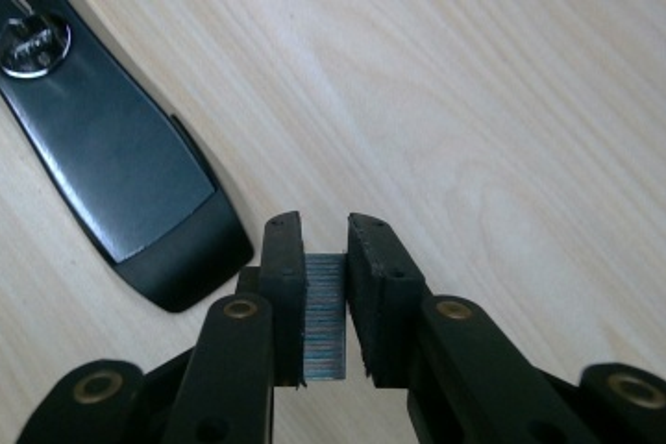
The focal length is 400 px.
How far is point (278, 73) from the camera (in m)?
0.159
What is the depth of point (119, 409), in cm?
5.2
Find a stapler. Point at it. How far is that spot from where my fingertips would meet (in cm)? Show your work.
Where the fingertips would meet: at (321, 252), depth ≈ 11.2 cm
Stapler: at (121, 185), depth ≈ 13.8 cm
Ahead = object depth − fingertip depth = 13.8 − 11.2 = 2.6 cm
Right of the fingertips ≈ -6.7 cm
Down from the fingertips ≈ -2.1 cm
Distance = √(ahead² + right² + down²) = √(2.6² + (-6.7)² + (-2.1)²) = 7.5 cm
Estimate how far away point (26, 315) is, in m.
0.147
